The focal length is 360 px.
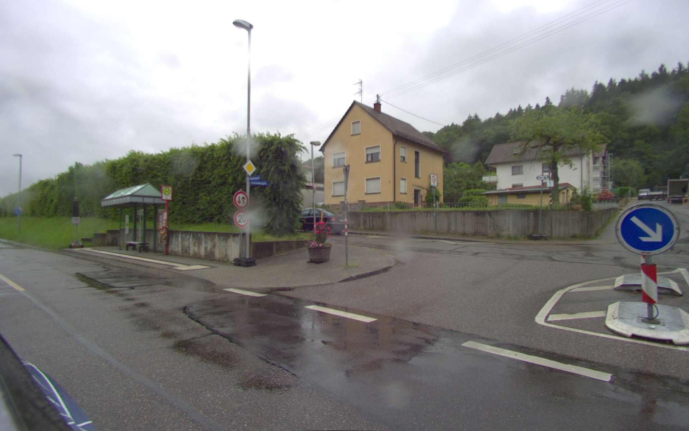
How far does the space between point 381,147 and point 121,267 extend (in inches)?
883

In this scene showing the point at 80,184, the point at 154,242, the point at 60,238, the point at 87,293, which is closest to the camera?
the point at 87,293

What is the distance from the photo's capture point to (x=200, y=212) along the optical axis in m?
19.1

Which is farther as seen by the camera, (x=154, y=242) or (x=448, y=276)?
(x=154, y=242)

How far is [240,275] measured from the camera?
10.4 meters

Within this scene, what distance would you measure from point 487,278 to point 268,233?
8732 mm

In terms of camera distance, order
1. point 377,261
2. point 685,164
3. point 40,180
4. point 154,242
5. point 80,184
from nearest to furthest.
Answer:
1. point 685,164
2. point 377,261
3. point 154,242
4. point 80,184
5. point 40,180

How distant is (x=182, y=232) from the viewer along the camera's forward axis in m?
15.0

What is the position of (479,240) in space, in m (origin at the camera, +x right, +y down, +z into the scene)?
(6.51, 1.17, 16.58)

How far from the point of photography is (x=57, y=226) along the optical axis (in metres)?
31.2

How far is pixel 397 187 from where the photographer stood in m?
30.8

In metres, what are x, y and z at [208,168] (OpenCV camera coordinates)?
(-6.26, -2.13, 17.15)

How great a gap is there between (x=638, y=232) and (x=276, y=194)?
11404 millimetres

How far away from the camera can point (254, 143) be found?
48.1 feet

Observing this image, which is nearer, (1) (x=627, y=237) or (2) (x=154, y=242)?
(1) (x=627, y=237)

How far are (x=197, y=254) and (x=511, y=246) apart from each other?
12412mm

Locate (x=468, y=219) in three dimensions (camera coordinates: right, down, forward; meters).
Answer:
(6.52, 0.24, 18.12)

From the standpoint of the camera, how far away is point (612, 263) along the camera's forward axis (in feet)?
16.3

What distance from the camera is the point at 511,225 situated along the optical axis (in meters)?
16.8

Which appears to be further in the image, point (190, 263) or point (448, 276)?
point (190, 263)

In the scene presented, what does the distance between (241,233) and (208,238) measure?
1247mm

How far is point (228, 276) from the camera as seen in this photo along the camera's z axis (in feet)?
33.5

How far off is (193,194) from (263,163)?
262 inches
